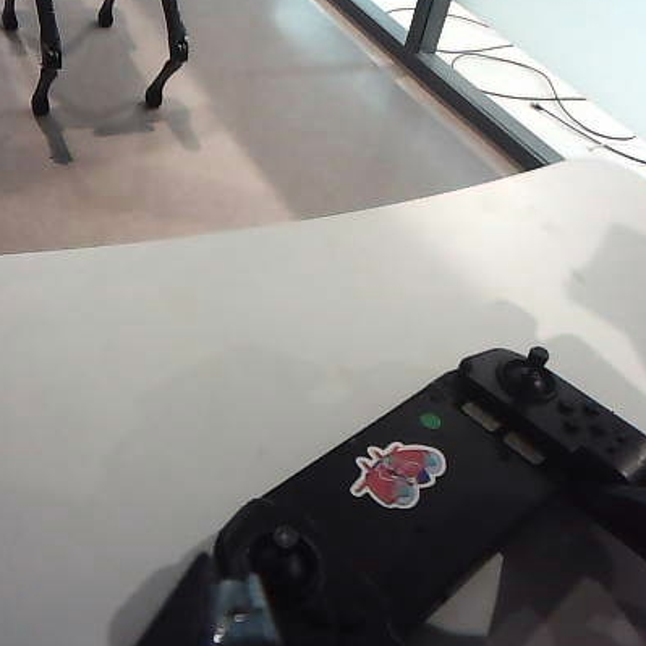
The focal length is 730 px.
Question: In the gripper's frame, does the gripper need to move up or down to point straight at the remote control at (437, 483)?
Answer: down

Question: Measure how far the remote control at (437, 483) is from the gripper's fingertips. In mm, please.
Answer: 263 mm

